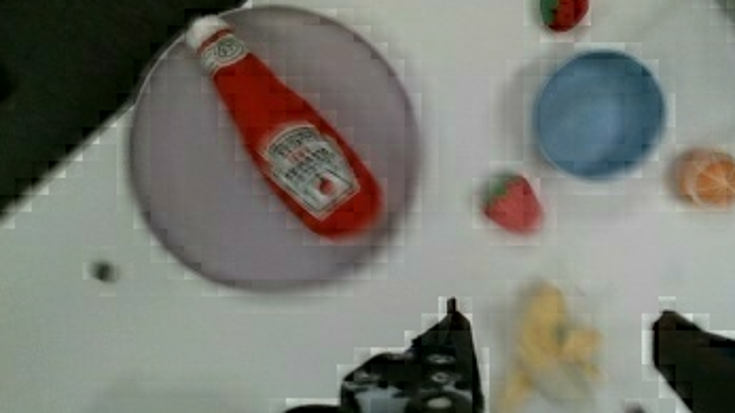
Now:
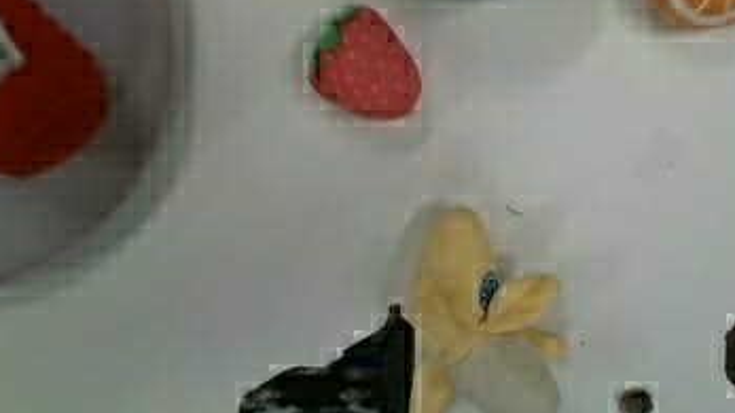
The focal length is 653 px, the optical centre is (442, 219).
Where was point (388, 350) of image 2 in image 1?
on the gripper
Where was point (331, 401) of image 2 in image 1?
on the gripper
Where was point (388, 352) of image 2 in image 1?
on the gripper
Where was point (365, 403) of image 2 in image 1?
on the gripper
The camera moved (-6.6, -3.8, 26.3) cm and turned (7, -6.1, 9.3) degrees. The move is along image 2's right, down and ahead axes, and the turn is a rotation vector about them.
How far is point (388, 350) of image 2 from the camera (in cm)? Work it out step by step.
Match in image 1: it moves with the camera, so can't triangulate
Depth ~ 13.5 cm
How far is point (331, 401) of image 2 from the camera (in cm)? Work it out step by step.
Match in image 1: it moves with the camera, so can't triangulate
Depth ~ 11.3 cm
